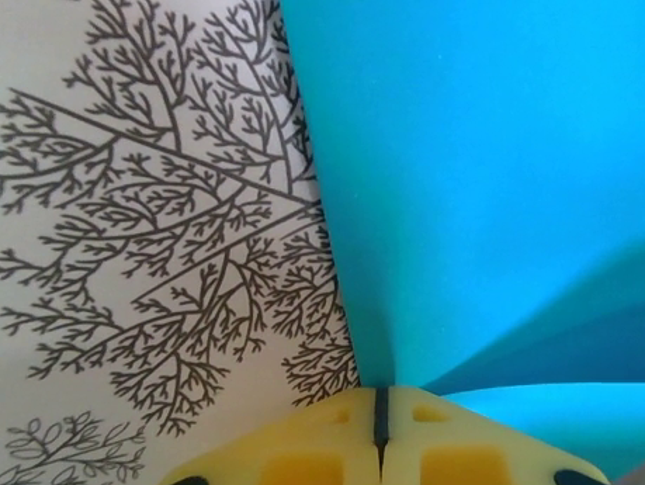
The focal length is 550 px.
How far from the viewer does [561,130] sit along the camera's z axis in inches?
3.38

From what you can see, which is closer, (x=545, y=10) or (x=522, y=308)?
(x=545, y=10)

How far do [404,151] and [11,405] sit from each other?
0.062 metres

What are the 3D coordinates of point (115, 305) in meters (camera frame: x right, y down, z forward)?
(-0.027, 0.008, 0.074)

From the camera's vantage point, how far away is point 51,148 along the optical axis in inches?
2.55

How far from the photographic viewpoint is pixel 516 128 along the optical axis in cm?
8.3

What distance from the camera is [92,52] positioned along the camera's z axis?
2.46 inches

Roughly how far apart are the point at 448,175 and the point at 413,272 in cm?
1.6

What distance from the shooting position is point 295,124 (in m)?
0.073

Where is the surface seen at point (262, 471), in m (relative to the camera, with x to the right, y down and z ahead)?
(-0.007, 0.028, 0.070)

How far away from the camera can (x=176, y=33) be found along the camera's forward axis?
0.064 metres

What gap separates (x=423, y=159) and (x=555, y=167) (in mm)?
26

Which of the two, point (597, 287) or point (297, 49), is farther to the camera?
point (597, 287)

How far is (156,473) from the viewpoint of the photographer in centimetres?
8.5

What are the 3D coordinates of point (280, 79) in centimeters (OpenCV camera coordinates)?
(-0.5, -2.1, 7.0)

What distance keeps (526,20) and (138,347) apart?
72mm

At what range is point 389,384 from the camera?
0.307ft

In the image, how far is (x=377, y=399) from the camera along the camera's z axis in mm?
84

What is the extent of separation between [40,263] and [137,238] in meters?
0.011

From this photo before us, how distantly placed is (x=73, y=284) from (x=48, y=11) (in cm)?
3.2

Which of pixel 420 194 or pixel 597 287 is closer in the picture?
pixel 420 194
